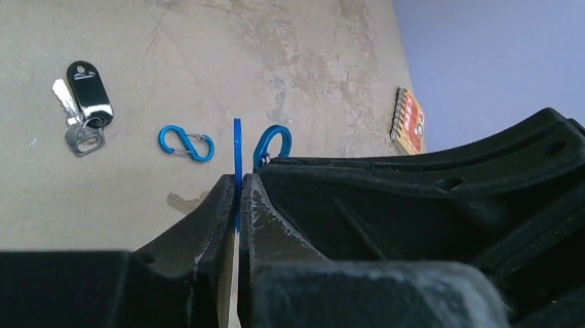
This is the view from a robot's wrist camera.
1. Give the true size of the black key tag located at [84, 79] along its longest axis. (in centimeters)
I'd guess 4.9 cm.
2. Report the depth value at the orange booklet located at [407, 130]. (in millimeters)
Somewhere near 601 mm.
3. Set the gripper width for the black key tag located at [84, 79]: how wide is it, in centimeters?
About 2.0 cm across.
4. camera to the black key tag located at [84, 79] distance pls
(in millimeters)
The depth is 275 mm.
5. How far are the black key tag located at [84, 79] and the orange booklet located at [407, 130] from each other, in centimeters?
~47.6 cm
